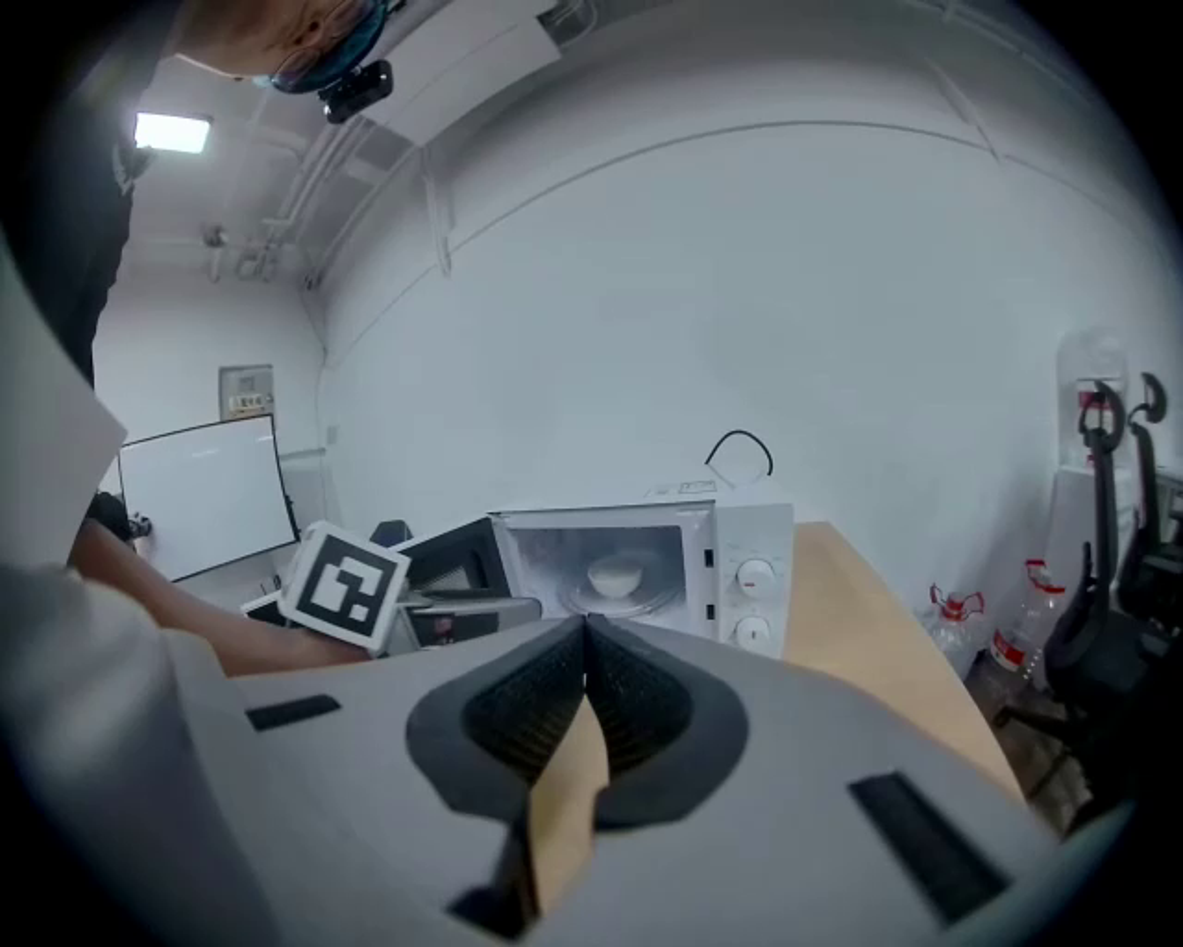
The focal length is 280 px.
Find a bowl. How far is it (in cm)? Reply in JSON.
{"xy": [618, 579], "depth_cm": 44.7}
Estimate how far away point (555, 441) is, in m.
0.98
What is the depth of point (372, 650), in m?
0.13
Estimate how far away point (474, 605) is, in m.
0.19
